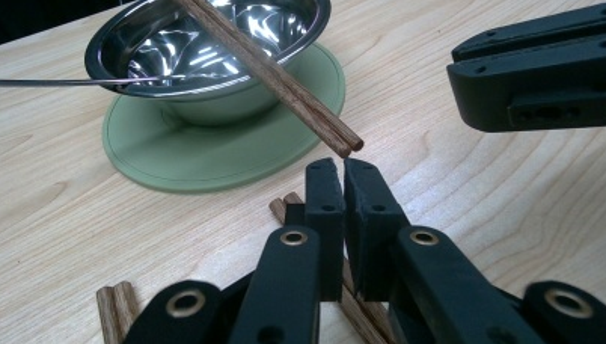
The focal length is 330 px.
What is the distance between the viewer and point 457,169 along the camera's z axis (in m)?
0.16

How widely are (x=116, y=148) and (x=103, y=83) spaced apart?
0.06 m

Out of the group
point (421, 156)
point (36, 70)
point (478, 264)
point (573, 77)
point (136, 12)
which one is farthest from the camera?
point (36, 70)

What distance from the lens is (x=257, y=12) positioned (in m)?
0.23

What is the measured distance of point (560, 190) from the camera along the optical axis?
148 mm

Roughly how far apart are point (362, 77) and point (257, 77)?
0.10 meters

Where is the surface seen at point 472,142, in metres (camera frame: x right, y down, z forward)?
(0.090, -0.016, 0.172)

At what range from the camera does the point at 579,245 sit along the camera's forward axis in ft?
0.43

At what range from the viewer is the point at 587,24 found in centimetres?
8.4

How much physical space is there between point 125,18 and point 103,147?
0.268ft

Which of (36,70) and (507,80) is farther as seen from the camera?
(36,70)

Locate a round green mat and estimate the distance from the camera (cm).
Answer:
(190, 148), 18.9 cm

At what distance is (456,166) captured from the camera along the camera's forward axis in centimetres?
16.4

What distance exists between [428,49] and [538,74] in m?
0.16

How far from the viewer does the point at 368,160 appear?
0.17 meters

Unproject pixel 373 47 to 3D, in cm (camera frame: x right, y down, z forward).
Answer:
(5.2, -9.2, 24.1)

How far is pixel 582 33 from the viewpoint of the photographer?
8.6cm

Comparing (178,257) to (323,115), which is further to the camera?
(178,257)
